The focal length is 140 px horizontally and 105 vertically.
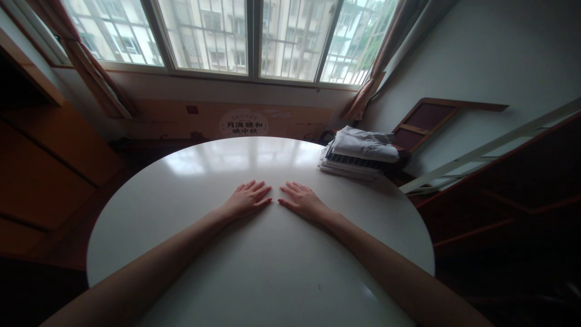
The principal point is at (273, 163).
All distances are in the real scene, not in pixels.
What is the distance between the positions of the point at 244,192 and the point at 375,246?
0.286 meters

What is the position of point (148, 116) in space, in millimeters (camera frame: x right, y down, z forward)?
(-1099, -553, 1265)

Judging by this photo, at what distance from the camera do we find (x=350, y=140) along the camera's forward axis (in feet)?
1.469

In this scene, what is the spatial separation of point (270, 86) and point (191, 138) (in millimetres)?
1099

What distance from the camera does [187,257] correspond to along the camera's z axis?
9.01 inches

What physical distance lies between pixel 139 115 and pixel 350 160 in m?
1.684

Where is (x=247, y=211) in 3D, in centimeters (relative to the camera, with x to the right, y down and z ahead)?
(-5.7, 13.8, 31.4)

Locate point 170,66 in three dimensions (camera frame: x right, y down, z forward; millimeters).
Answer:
(-798, -989, 1110)

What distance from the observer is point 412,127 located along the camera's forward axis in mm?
1340

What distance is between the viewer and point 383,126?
151.8cm

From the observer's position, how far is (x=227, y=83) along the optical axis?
1294 millimetres

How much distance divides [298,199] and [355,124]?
1.958 m

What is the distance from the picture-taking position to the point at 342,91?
5.045 feet

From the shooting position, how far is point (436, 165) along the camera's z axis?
122.4 cm

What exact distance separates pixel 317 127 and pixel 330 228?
1.766 m

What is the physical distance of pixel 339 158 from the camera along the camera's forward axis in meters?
0.457

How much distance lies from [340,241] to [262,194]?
0.203 m

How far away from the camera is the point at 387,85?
1491mm
